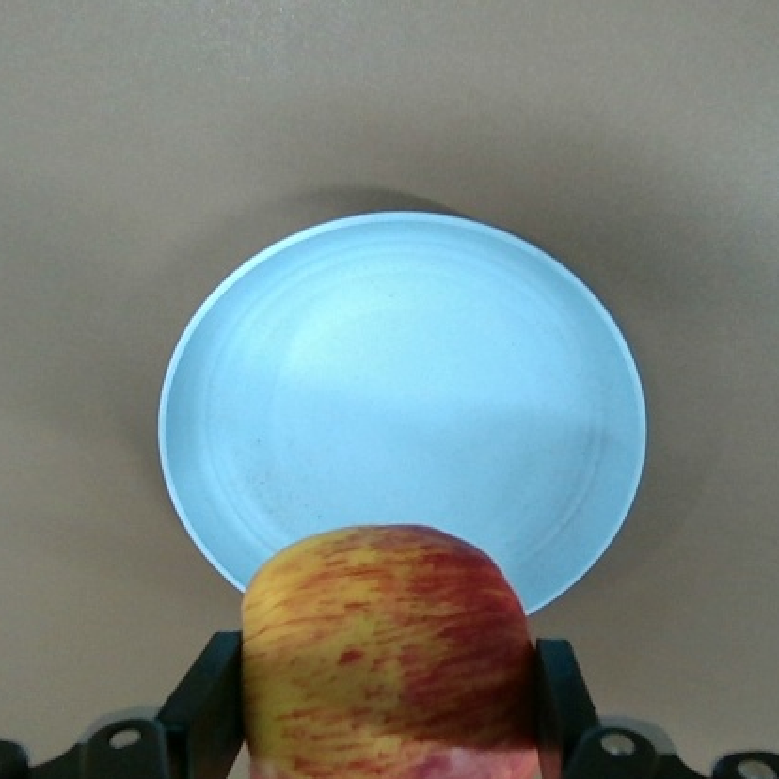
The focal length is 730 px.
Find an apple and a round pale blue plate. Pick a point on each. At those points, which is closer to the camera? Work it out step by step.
Apple: at (390, 719), depth ≈ 13.0 cm
Round pale blue plate: at (396, 367), depth ≈ 30.7 cm
Compare the depths: 13.0 < 30.7
Closer: apple
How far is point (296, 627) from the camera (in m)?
0.138
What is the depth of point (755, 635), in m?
0.380
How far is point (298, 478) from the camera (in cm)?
32.7
